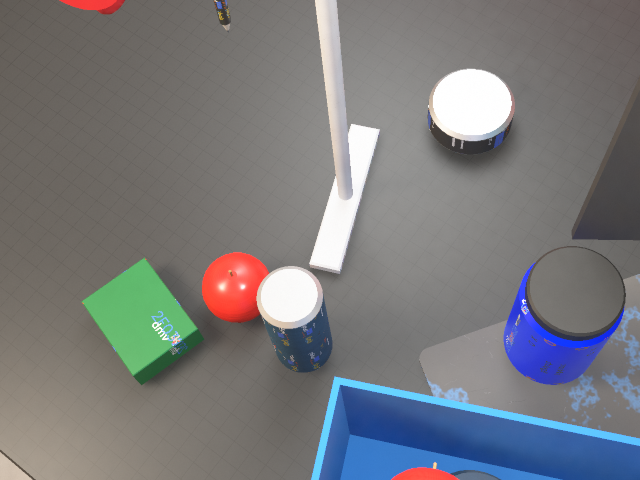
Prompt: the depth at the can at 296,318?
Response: 69 centimeters

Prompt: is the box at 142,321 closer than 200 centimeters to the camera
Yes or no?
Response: yes

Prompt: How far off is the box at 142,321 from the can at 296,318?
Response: 19 centimeters

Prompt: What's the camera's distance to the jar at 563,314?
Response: 67 centimeters

